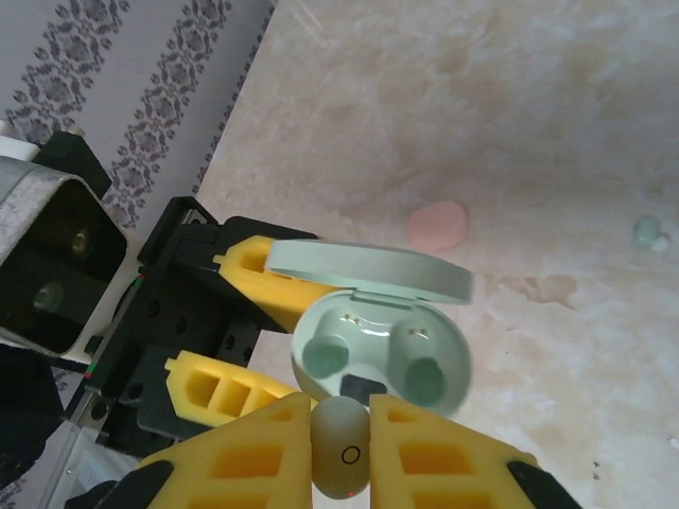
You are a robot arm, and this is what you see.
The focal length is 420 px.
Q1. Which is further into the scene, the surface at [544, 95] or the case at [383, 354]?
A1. For the surface at [544, 95] versus the case at [383, 354], the deeper object is the surface at [544, 95].

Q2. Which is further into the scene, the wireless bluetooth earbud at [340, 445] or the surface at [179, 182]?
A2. For the wireless bluetooth earbud at [340, 445] versus the surface at [179, 182], the deeper object is the surface at [179, 182].

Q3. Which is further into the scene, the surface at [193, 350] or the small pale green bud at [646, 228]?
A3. For the surface at [193, 350] versus the small pale green bud at [646, 228], the deeper object is the small pale green bud at [646, 228].

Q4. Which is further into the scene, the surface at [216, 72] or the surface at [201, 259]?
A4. For the surface at [216, 72] versus the surface at [201, 259], the deeper object is the surface at [216, 72].

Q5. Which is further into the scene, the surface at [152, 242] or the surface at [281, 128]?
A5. For the surface at [152, 242] versus the surface at [281, 128], the deeper object is the surface at [281, 128].

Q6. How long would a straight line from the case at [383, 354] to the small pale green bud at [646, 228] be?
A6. Taking depth into account, the case at [383, 354] and the small pale green bud at [646, 228] are 29 cm apart.

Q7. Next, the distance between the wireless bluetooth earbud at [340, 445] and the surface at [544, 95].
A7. Taking depth into account, the wireless bluetooth earbud at [340, 445] and the surface at [544, 95] are 41 cm apart.

